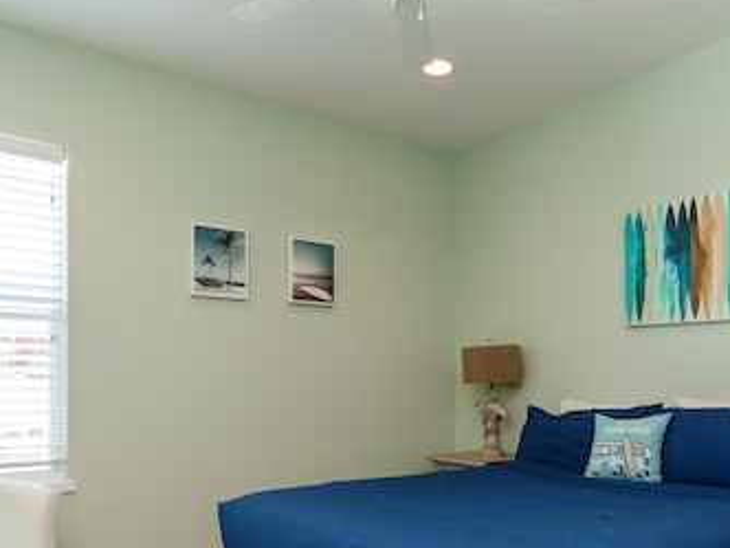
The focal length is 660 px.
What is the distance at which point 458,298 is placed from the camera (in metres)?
4.67

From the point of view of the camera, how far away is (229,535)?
2.46 m

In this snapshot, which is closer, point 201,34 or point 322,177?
point 201,34

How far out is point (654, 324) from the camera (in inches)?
130

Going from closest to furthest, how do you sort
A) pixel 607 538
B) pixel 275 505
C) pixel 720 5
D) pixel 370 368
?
1. pixel 607 538
2. pixel 275 505
3. pixel 720 5
4. pixel 370 368

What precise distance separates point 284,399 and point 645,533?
247cm

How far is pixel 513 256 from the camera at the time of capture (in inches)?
167

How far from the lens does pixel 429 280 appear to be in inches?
181

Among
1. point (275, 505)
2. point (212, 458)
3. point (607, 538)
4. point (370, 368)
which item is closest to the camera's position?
point (607, 538)

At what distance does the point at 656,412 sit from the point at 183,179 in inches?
107

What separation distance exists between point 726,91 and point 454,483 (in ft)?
7.46

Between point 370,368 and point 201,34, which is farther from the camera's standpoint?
point 370,368

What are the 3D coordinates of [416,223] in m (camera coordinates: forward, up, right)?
(4.60, 0.33, 0.38)

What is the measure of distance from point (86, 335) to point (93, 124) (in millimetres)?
1042

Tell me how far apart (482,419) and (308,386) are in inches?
46.6

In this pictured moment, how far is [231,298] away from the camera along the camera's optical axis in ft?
12.4

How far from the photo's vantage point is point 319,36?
10.8 ft

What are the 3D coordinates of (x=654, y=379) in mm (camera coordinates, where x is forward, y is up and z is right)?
(3273, -555, 1525)

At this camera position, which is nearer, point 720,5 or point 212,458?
point 720,5

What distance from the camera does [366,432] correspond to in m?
4.17

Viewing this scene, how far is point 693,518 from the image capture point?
6.39 feet

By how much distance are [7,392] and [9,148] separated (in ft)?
3.70

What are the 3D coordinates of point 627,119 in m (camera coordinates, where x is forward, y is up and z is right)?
(3.58, 0.83, 1.45)
